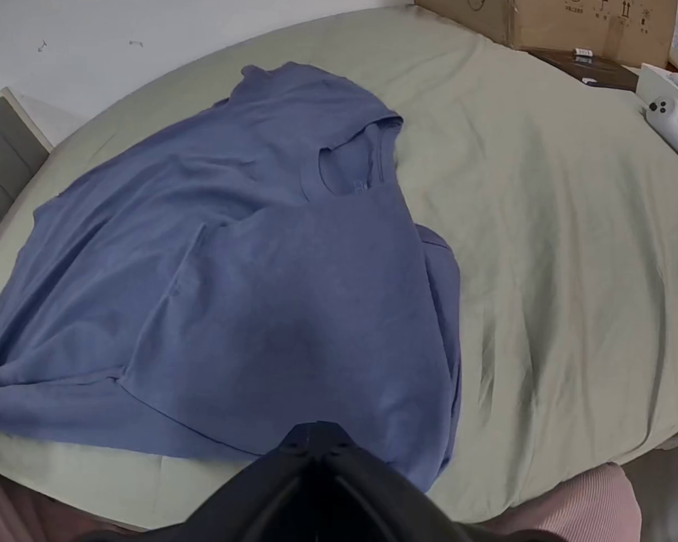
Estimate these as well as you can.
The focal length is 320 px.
**Question:** Is the spot at [408, 106] nearer the camera than the spot at [64, 179], or is it the reverse? Answer in a sentence.
**Answer:** The spot at [408, 106] is in front.

**Question:** Report the depth value at the spot at [110, 513]. Answer in a sentence.
**Answer:** The depth is 14.1 cm.

**Question:** What is the distance between the camera and the spot at [358, 69]? Tell me briefly.
**Answer:** 43.0 cm, roughly.

**Question:** What's the camera depth reading for the spot at [344, 38]? Answer in a sentence.
**Answer:** It's roughly 56.8 cm from the lens.

**Question:** Which one is closer up, the spot at [46, 199] or the spot at [475, 94]? Answer in a sentence.
**Answer:** The spot at [475, 94] is nearer.

